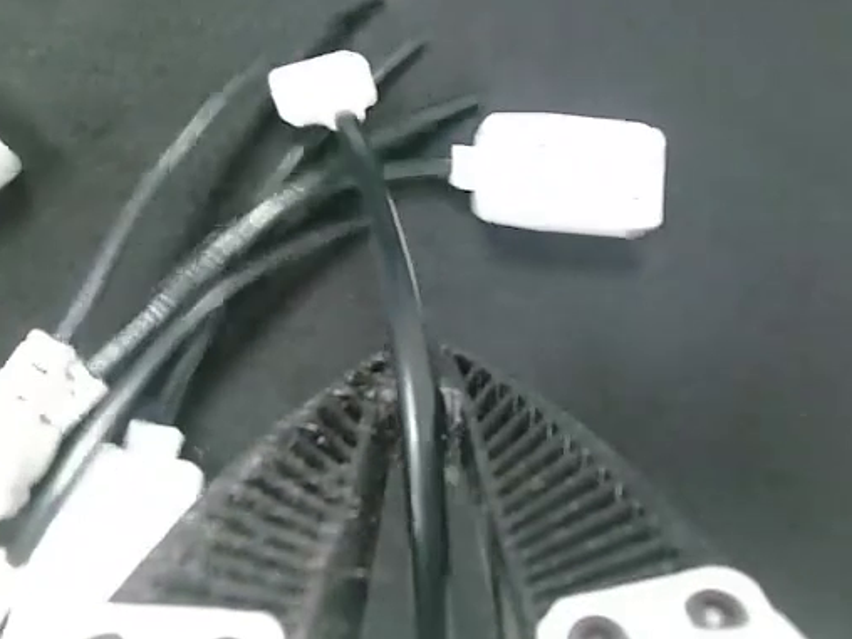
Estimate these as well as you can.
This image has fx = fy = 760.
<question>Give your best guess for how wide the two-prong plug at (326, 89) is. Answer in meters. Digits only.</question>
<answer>0.026</answer>
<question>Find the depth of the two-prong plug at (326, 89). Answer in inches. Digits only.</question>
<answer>7.5</answer>
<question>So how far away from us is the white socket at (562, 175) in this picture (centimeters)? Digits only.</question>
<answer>20.5</answer>
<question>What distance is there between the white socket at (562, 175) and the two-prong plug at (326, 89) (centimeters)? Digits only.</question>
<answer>6.5</answer>
